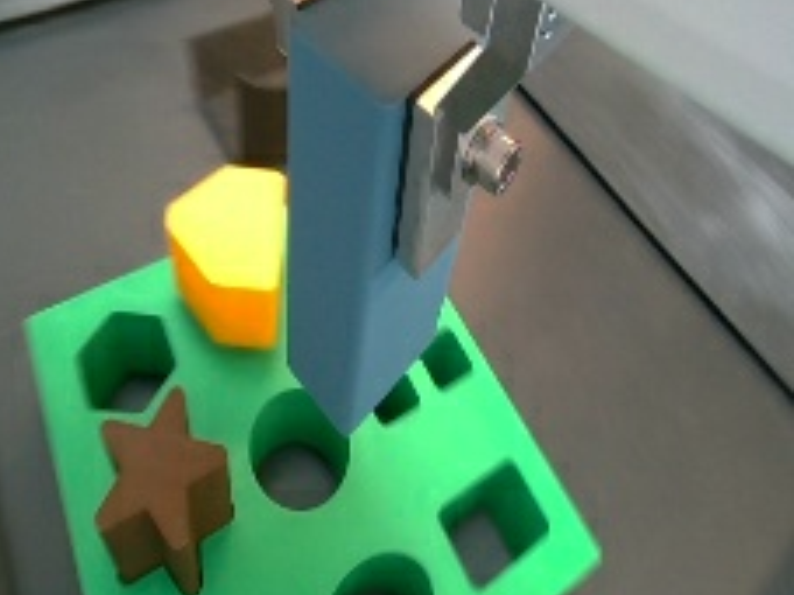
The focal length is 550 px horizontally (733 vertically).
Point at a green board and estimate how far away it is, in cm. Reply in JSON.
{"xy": [445, 449], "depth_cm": 29.6}
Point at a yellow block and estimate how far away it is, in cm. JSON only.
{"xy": [225, 232], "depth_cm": 28.2}
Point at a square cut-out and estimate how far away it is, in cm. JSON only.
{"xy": [491, 526], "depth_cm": 32.7}
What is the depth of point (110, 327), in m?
0.315
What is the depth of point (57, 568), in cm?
29.1
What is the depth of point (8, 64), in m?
0.475
